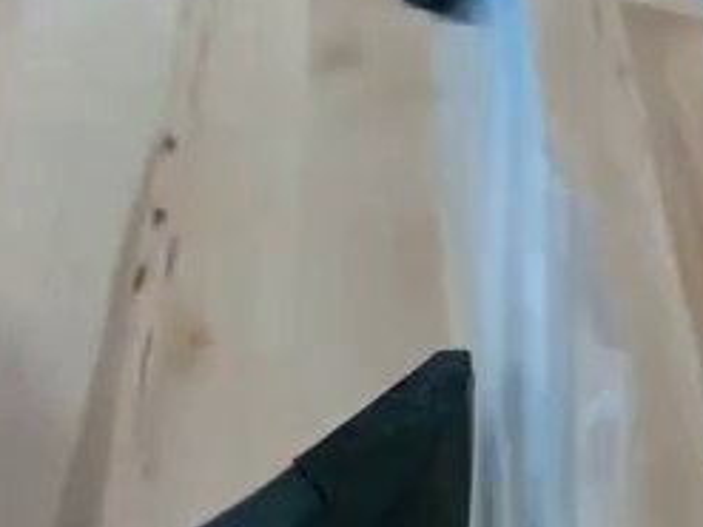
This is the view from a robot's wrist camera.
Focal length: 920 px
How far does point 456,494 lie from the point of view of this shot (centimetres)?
8.9
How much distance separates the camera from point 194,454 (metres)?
0.247
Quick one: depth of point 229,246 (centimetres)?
28.1
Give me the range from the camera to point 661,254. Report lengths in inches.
12.6
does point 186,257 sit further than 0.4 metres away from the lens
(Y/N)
N
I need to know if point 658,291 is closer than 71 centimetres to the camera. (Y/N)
Y
